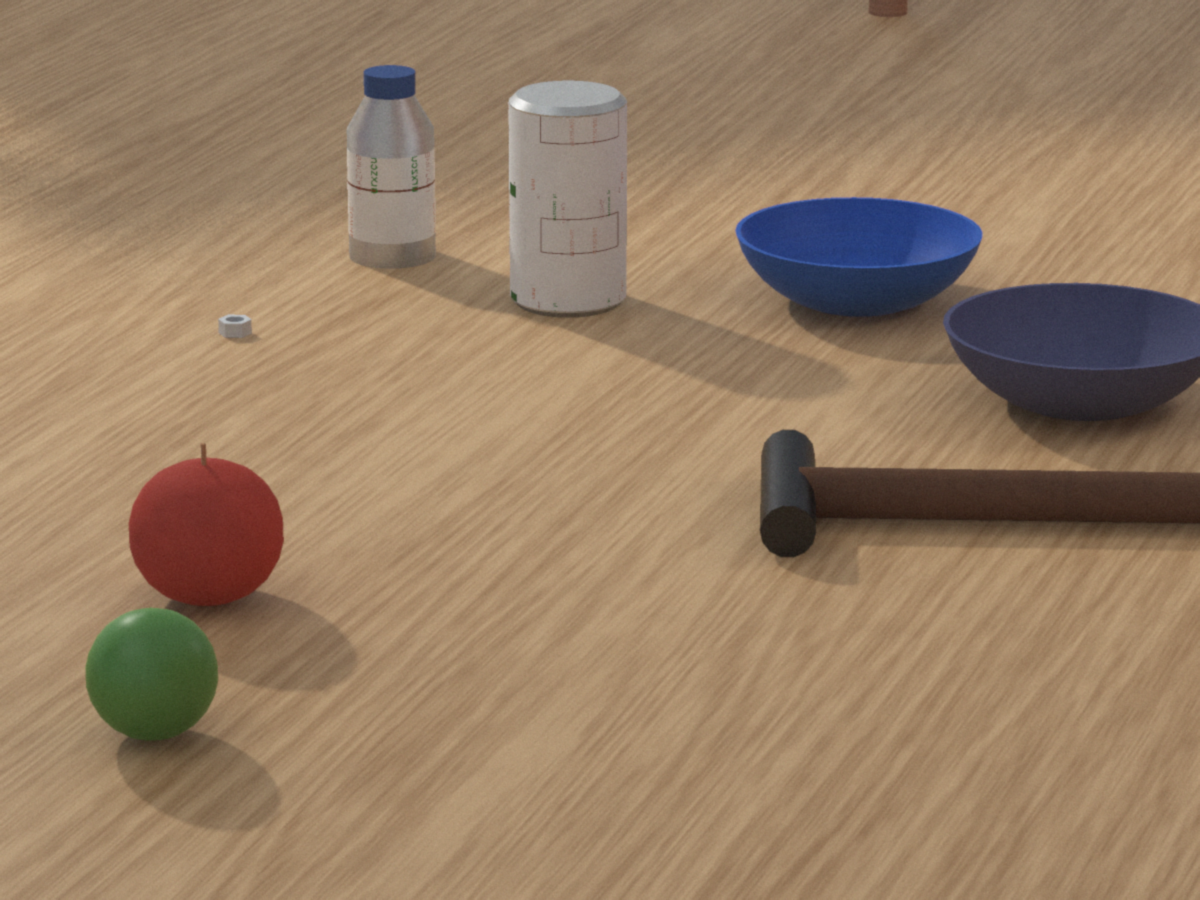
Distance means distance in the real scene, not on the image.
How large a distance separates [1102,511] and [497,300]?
47.8 cm

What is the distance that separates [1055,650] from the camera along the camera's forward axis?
189.5 cm

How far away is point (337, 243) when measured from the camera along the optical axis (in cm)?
249.5

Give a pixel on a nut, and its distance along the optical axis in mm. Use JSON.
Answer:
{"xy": [235, 326], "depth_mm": 2321}

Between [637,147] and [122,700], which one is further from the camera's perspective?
[637,147]

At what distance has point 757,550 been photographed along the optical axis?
6.609ft

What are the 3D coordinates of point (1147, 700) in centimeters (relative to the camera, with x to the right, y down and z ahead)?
(24.0, 11.0, 184.1)

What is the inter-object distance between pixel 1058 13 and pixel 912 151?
1.294 ft

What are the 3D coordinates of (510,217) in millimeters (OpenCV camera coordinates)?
(-50, -131, 2362)

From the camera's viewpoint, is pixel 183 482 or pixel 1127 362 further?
pixel 1127 362

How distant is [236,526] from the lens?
1.913m

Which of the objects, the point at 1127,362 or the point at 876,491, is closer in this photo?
the point at 876,491

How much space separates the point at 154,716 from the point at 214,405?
463mm

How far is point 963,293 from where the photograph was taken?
2401mm

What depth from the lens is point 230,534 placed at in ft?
6.273

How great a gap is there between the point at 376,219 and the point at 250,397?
241mm

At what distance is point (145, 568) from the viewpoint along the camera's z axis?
1.927 meters

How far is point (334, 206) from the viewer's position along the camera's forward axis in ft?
8.426

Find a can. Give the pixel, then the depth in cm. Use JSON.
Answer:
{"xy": [568, 198], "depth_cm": 233.1}
